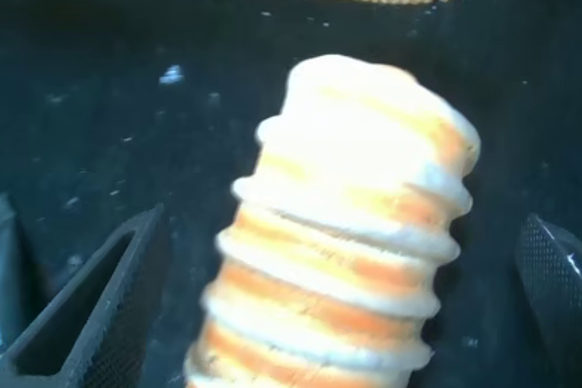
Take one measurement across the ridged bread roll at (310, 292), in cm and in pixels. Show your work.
True size ≈ 5.5 cm
Edges: (219, 269), (425, 322)
Size in the image = √((425 − 219)² + (322 − 269)²) = 213 px
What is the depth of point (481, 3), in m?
0.14
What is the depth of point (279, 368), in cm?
11.6
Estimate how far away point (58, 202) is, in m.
0.15
